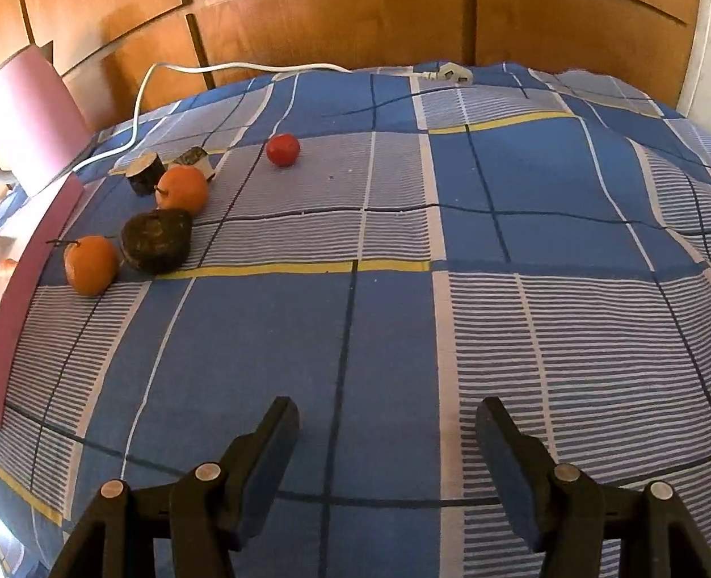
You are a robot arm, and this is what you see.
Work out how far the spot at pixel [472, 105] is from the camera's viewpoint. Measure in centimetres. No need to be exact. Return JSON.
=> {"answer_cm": 25}
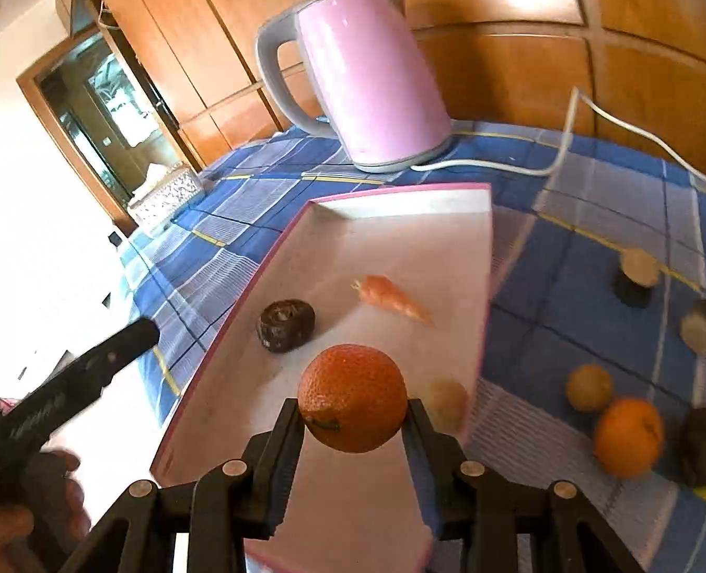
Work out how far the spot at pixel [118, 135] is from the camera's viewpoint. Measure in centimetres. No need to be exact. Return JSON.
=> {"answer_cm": 298}
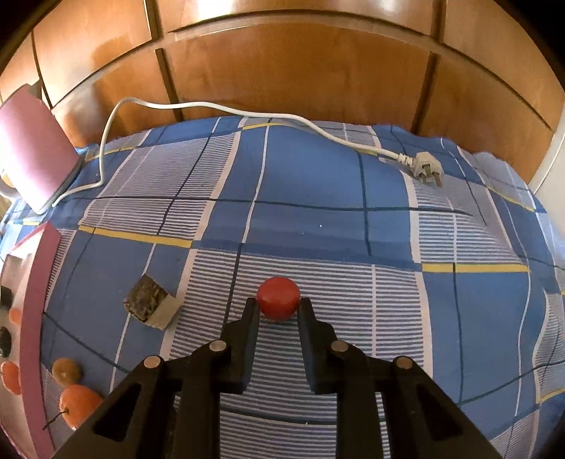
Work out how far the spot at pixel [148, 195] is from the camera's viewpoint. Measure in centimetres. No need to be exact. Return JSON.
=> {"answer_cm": 19}
